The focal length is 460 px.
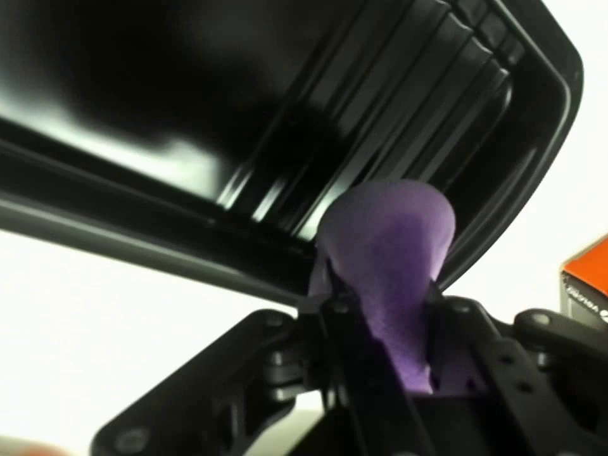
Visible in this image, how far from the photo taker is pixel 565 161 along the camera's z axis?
0.280 m

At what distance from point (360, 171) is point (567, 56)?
0.315 feet

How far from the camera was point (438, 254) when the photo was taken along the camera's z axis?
15.3 cm

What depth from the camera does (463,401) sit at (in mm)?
96

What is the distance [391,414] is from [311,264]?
14.0cm

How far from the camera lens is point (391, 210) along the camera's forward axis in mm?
151

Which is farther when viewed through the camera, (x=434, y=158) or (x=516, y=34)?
(x=434, y=158)

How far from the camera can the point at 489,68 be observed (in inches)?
8.41

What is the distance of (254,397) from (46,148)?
10.5 centimetres

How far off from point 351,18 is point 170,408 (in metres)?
0.145

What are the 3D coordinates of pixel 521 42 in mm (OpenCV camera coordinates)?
(84, -72, 184)

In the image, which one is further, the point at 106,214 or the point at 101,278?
the point at 101,278

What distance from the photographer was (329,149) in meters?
0.200

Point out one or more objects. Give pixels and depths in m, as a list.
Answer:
- black ribbed tray (144,249): 0.158 m

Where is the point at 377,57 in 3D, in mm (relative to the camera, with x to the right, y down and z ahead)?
(29, -67, 185)

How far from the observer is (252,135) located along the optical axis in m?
0.181

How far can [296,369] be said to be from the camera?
0.397ft

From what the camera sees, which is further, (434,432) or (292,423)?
(292,423)
